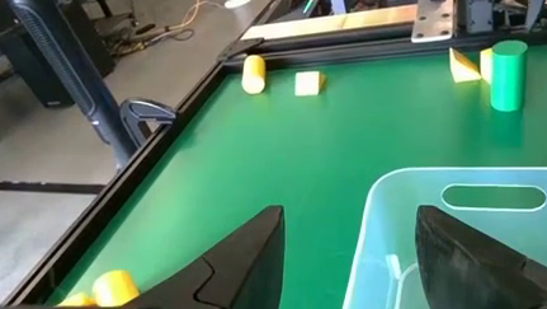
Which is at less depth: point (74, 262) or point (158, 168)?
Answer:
point (74, 262)
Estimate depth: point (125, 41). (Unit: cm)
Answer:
383.0
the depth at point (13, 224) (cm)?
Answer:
216.4
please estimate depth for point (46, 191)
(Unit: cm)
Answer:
231.3
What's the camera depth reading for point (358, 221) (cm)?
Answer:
33.1
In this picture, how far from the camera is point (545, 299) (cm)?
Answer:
5.7
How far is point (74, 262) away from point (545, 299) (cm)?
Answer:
42.1
